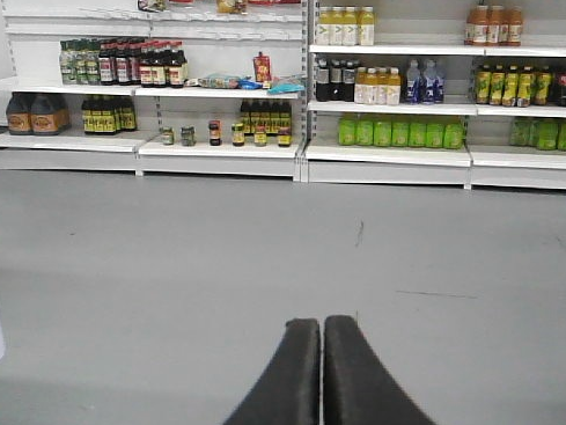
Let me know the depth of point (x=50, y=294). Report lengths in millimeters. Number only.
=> 2095
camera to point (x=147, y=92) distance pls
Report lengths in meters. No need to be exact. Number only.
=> 3.25
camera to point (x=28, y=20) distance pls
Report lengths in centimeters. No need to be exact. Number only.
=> 355
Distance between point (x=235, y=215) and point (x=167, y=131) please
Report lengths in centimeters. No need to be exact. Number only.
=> 89
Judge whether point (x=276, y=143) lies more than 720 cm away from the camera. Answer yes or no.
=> no
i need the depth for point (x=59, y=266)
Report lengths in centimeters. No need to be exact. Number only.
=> 230
